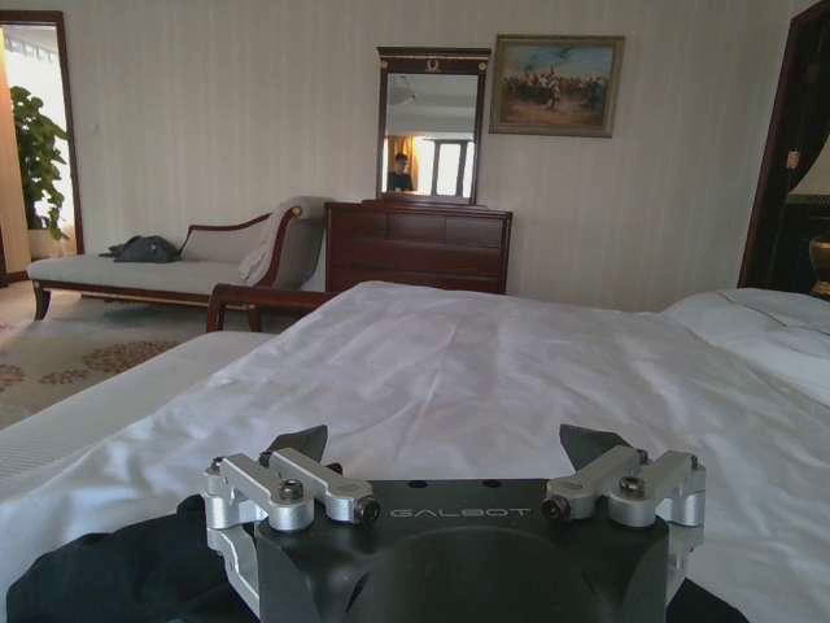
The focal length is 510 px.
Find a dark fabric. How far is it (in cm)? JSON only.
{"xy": [151, 249], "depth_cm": 351.0}
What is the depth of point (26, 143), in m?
4.524
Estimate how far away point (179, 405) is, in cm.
72.2
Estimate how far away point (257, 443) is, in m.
0.618
